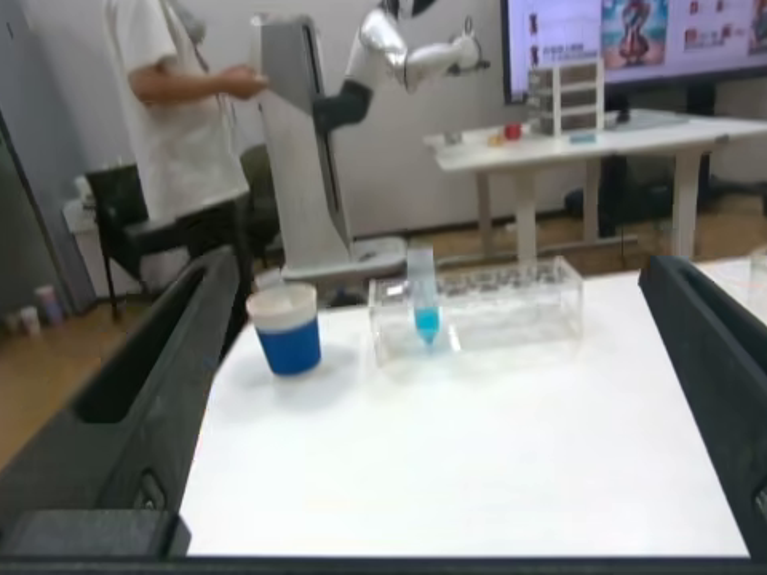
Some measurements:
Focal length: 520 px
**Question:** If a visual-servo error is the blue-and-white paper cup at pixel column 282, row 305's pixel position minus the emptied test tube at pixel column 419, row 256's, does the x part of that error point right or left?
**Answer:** left

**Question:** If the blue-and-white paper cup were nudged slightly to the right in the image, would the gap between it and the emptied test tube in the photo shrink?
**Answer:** yes

